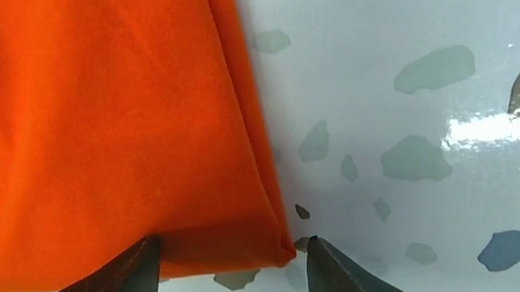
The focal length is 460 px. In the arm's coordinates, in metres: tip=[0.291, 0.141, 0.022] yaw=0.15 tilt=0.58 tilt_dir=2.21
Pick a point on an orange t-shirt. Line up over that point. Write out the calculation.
Orange t-shirt: at (59, 106)
Spot straight below the gripper: (235, 244)
Gap right in the picture ≈ -0.055 m
Gap up in the picture ≈ 0.045 m
Picture right, in the arm's axes = (cos(yaw), sin(yaw)) = (cos(0.15), sin(0.15)) = (0.989, 0.149)
Picture up, in the arm's axes = (-sin(yaw), cos(yaw)) = (-0.149, 0.989)
Move = gap right × picture right + gap up × picture up = -0.055 × (0.989, 0.149) + 0.045 × (-0.149, 0.989) = (-0.061, 0.036) m
Target = tip + move = (0.291, 0.141) + (-0.061, 0.036) = (0.230, 0.177) m
Length of the move = √((-0.061)² + 0.036²) = 0.071 m
Lined up before moving (within 0.02 m)? 0.071 ≥ 0.02, so no
